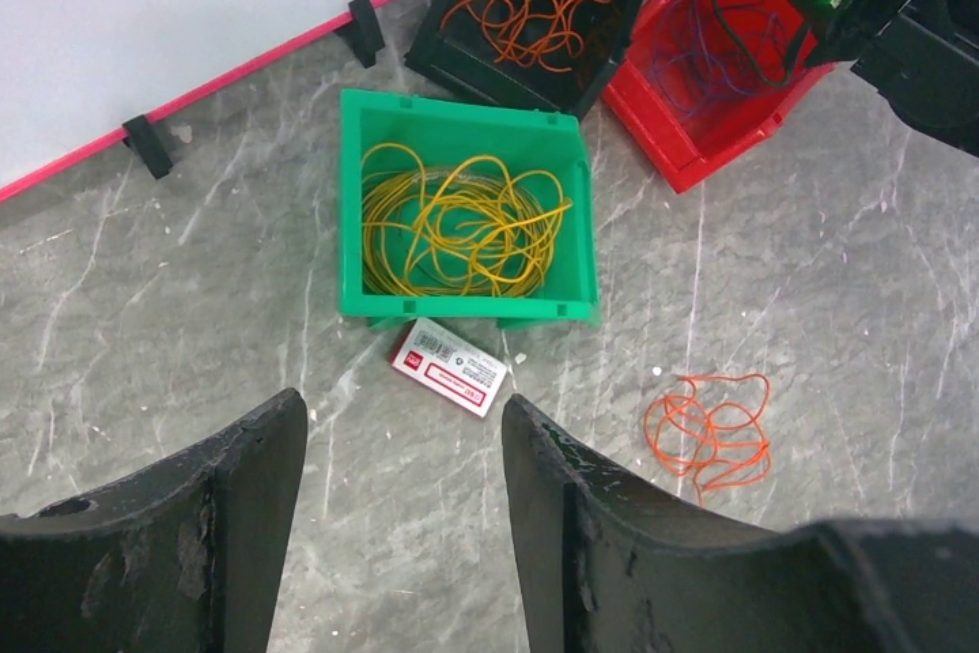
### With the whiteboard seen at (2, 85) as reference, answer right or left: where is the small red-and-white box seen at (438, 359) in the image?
right

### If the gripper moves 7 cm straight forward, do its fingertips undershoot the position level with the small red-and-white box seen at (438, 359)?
yes

